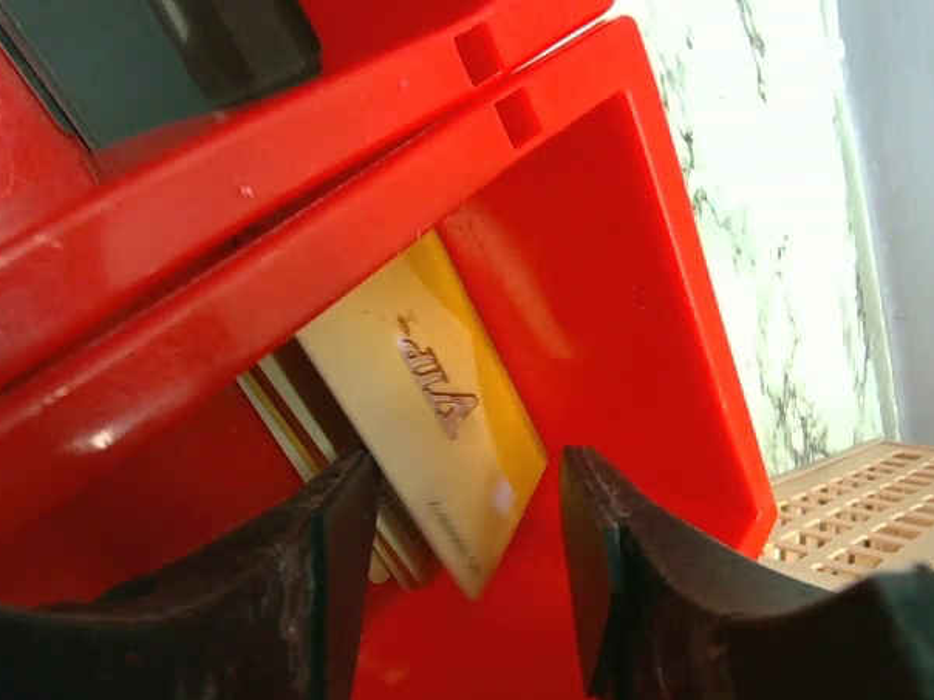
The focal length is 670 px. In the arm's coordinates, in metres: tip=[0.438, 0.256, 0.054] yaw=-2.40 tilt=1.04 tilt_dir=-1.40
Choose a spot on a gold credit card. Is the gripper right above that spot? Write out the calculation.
Gold credit card: at (398, 346)
Going straight down, the gripper lands at: (430, 449)
Error right in the picture ≈ -0.007 m
Error up in the picture ≈ 0.024 m
Picture right, in the arm's axes = (cos(yaw), sin(yaw)) = (cos(-2.40), sin(-2.40)) = (-0.737, -0.675)
Picture up, in the arm's axes = (-sin(yaw), cos(yaw)) = (0.675, -0.737)
Move = error right · picture right + error up · picture up = -0.007 · (-0.737, -0.675) + 0.024 · (0.675, -0.737) = (0.021, -0.013) m
Goal = tip + move = (0.438, 0.256) + (0.021, -0.013) = (0.459, 0.243) m
Distance to move = √(0.021² + (-0.013)²) = 0.025 m
Lined up (within 0.02 m)? 0.025 ≥ 0.02, so no
